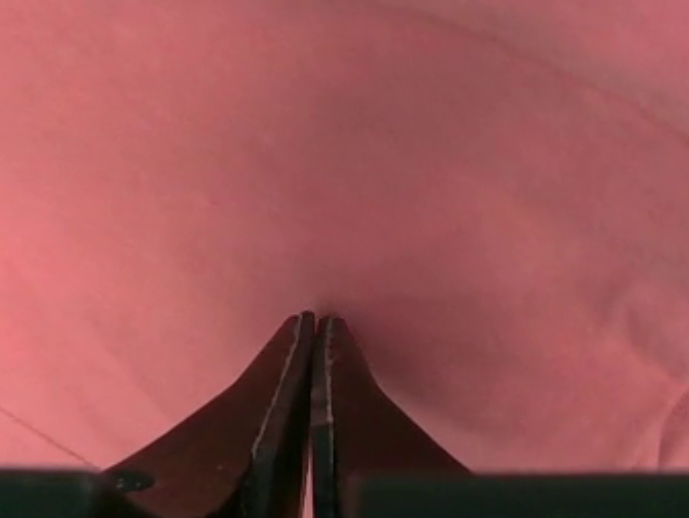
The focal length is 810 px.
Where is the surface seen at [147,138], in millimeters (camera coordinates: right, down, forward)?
(-35, -22, 144)

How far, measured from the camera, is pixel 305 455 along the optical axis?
84mm

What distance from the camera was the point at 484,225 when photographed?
133mm

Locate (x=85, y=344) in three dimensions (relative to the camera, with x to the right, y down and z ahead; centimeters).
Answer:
(-5.6, 1.9, 17.6)

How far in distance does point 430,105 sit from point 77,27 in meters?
0.061

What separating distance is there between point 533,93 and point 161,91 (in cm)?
6.3

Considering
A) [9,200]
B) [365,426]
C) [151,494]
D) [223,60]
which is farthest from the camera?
[9,200]

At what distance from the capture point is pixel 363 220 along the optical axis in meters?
0.140

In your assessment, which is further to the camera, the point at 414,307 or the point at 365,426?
the point at 414,307

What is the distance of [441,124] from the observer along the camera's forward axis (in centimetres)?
12.8

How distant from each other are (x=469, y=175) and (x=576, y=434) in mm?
54

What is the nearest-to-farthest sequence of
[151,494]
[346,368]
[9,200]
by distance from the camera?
[151,494]
[346,368]
[9,200]

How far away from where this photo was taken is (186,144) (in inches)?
5.64

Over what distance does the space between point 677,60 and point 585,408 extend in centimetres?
6.3

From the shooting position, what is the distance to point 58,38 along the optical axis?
0.448 feet

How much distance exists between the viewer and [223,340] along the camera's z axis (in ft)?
0.550

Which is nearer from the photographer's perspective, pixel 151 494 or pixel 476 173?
pixel 151 494

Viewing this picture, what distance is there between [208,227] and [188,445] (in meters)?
0.071

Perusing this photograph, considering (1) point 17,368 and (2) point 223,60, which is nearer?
(2) point 223,60

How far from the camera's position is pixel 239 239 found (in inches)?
5.98

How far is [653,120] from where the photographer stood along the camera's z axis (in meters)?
0.118

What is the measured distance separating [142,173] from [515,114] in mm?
68

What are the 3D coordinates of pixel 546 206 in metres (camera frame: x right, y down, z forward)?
(0.032, -0.008, 0.128)
